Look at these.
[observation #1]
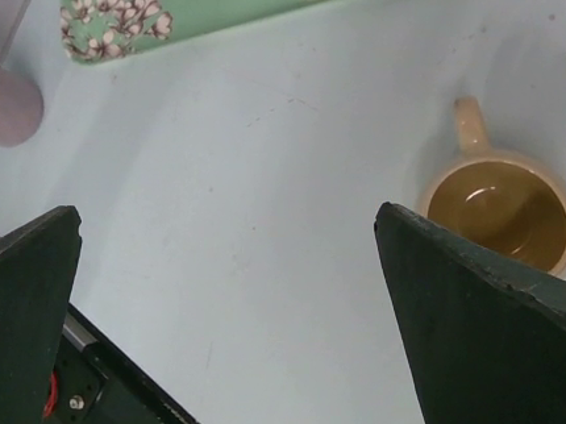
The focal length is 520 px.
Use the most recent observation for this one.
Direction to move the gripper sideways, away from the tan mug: left.
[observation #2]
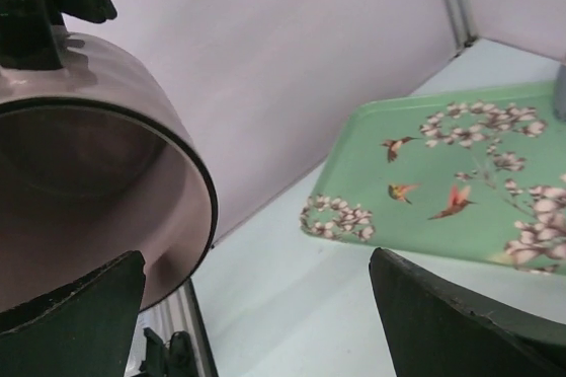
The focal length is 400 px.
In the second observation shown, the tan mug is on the left.
